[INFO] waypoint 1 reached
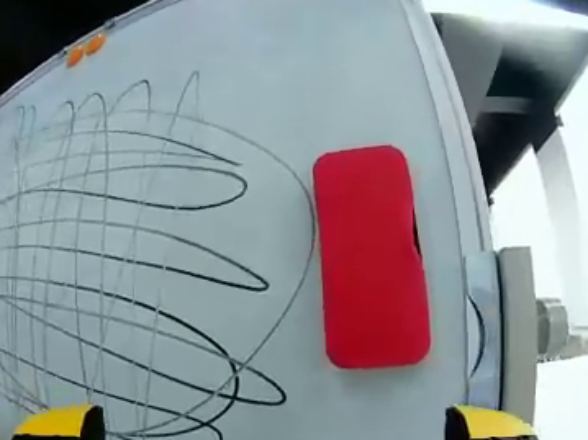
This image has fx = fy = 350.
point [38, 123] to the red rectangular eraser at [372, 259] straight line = 396 millimetres
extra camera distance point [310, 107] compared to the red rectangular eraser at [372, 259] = 50 millimetres
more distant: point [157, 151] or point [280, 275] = Point [157, 151]
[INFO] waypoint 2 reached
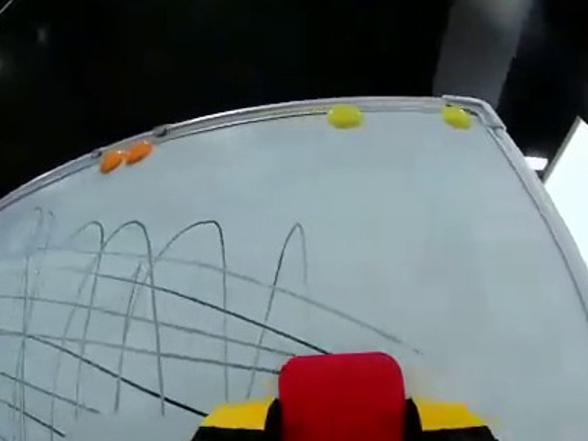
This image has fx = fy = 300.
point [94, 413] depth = 118 millimetres
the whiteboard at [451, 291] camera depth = 139 millimetres
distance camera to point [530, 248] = 148 millimetres
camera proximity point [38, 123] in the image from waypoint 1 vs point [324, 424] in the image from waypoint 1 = Point [324, 424] in the image from waypoint 1
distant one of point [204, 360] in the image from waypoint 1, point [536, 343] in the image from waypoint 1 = Point [204, 360] in the image from waypoint 1
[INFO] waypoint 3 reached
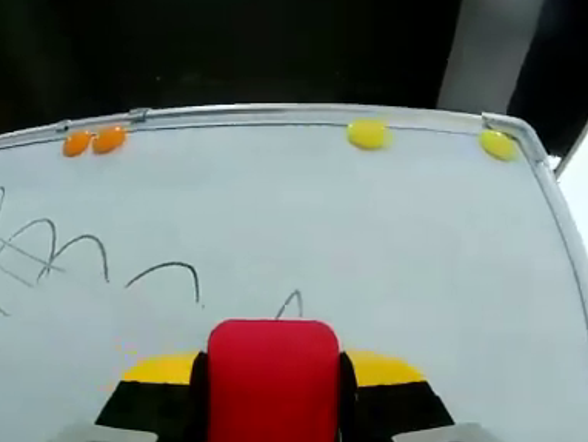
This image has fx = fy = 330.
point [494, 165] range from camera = 186 millimetres
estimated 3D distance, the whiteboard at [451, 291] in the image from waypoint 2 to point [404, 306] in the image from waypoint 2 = 28 millimetres
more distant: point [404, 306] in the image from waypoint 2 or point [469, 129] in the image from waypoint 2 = Point [469, 129] in the image from waypoint 2
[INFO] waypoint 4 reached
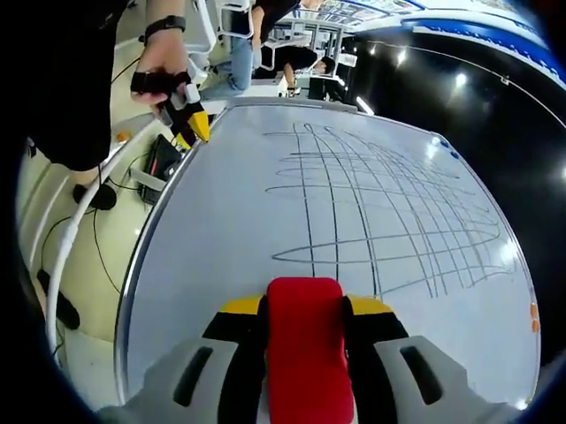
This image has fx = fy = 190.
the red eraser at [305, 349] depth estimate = 89 millimetres
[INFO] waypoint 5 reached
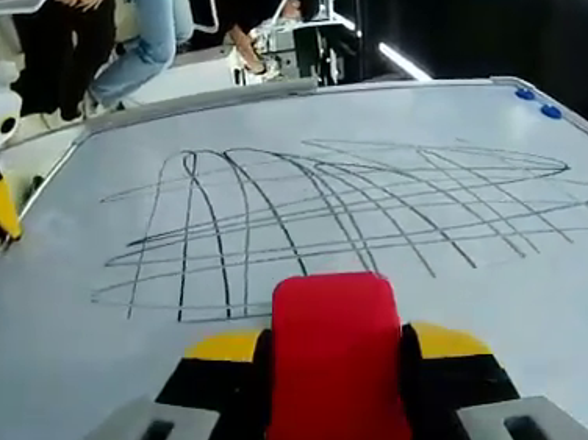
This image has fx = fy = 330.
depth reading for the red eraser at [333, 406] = 102 millimetres
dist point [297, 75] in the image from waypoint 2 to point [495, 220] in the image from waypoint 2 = 1299 millimetres
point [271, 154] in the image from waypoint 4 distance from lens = 241 millimetres
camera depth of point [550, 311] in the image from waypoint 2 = 120 millimetres
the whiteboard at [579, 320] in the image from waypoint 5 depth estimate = 112 millimetres
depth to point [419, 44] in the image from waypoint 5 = 2915 millimetres
